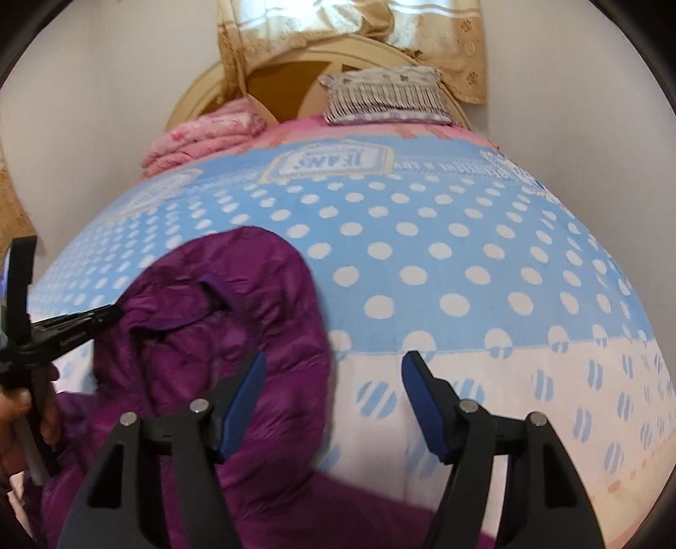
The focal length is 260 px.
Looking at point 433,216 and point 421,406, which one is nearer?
point 421,406

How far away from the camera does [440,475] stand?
12.7 centimetres

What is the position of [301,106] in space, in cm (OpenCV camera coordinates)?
(-15.0, -95.3, 111.0)

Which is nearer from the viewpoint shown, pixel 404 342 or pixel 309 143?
pixel 404 342

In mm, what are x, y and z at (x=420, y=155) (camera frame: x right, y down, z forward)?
(220, -323, 543)

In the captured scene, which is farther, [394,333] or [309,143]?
[309,143]

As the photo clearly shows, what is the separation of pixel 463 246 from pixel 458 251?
13mm

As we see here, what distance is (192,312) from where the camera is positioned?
0.210 metres

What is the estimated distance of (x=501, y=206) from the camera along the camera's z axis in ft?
1.134

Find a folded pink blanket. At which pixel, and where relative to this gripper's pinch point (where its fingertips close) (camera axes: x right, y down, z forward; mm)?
(203, 133), offset (-532, -687, 724)

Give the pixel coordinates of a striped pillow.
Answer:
[385, 99]

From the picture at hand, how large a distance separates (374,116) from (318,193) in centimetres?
72.6

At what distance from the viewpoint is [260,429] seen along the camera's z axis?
14.4 centimetres

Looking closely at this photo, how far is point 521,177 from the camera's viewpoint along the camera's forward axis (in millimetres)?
455

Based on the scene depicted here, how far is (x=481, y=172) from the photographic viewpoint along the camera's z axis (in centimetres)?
45.1

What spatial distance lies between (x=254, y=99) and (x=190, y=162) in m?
0.571

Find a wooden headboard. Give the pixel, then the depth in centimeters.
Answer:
(287, 84), 102.1 centimeters

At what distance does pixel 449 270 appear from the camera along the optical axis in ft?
0.846

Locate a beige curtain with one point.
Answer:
(359, 25)

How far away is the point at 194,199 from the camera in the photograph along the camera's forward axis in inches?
20.07

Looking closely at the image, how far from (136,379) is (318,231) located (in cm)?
27.6
